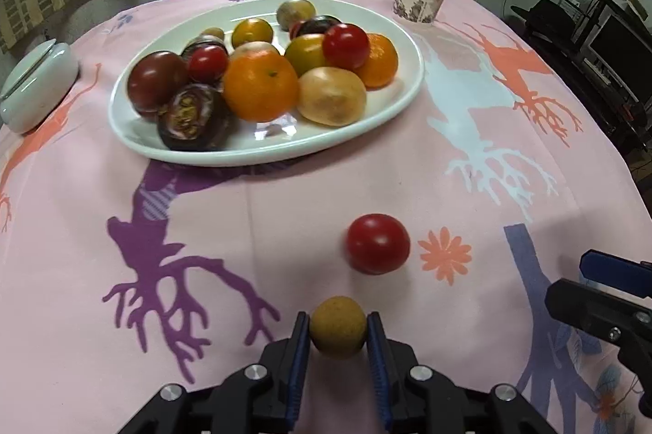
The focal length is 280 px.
1. If you cropped rows off the bottom of the photo one at a time, which of the pale brown fruit @ x=331, y=96 or the small round tan fruit @ x=337, y=327 would disappear first?
the small round tan fruit
2. If fog creeps into the image from the top edge, which of the pale brown fruit @ x=331, y=96 or the small round tan fruit @ x=337, y=327 is swallowed first?
the pale brown fruit
